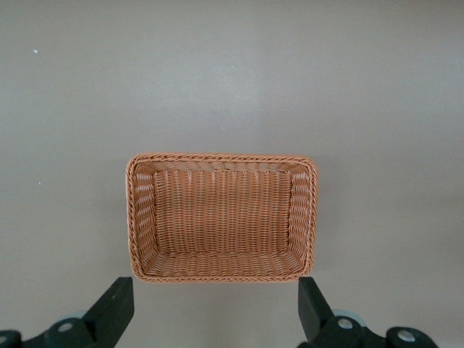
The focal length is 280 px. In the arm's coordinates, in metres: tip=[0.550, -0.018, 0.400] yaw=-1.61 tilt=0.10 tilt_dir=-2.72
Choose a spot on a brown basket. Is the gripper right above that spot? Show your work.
Brown basket: pixel (213, 217)
Where the gripper would land: (219, 172)
Gap right in the image ≈ -0.015 m
Gap up in the image ≈ -0.090 m
Image right, in the arm's axes = (cos(yaw), sin(yaw)) = (cos(-1.61), sin(-1.61)) = (-0.039, -0.999)
Image up, in the arm's axes = (-sin(yaw), cos(yaw)) = (0.999, -0.039)
Move = gap right × image right + gap up × image up = -0.015 × (-0.039, -0.999) + (-0.090) × (0.999, -0.039) = (-0.089, 0.018) m
Target = tip + move = (0.550, -0.018) + (-0.089, 0.018) = (0.461, 0.000) m
Length of the move = √((-0.089)² + 0.018²) = 0.091 m
Lined up (within 0.02 m)? 0.091 ≥ 0.02, so no
